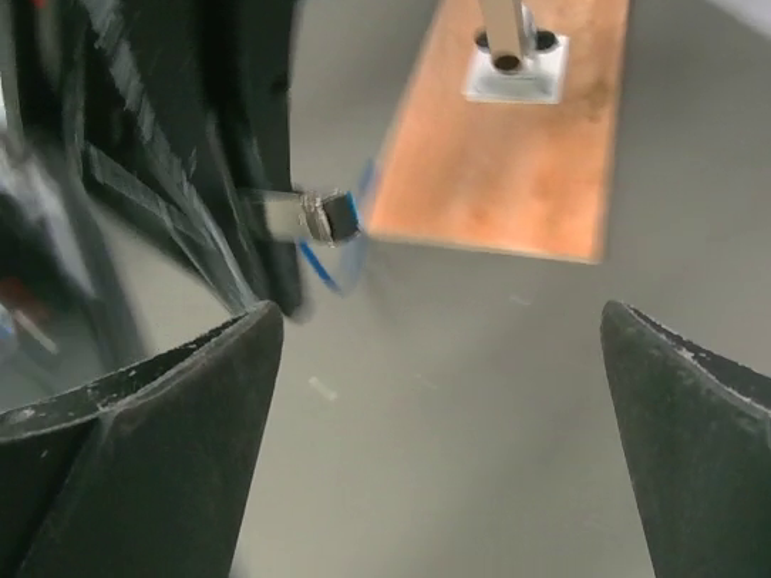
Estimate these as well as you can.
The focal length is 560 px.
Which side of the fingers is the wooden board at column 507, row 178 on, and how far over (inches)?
right by 2.2 in
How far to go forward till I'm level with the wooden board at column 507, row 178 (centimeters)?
31.2 cm
